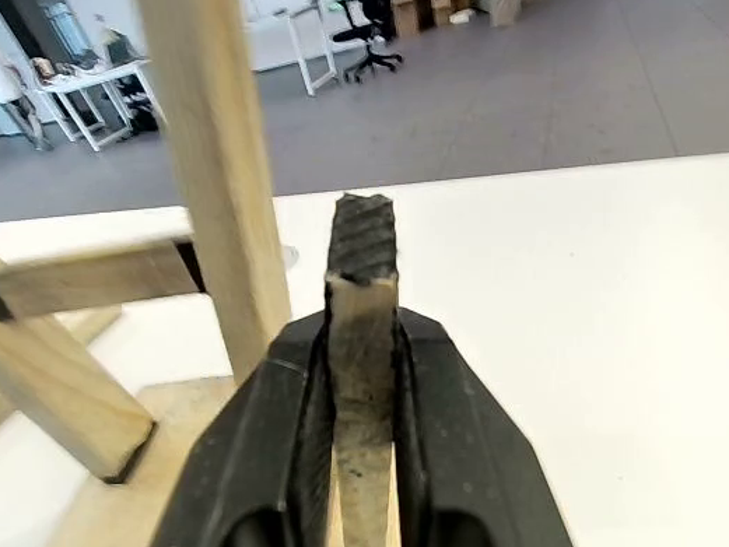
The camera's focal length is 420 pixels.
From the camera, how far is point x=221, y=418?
6.5 centimeters.

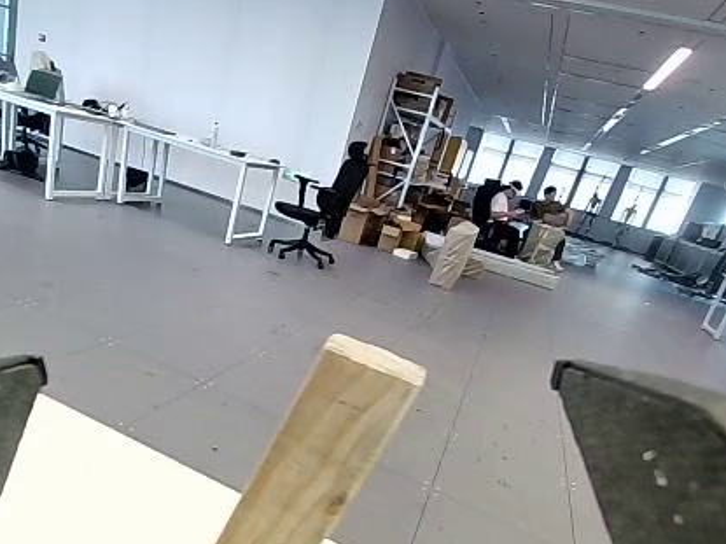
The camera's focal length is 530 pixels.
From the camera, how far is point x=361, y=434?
10.5 centimeters.

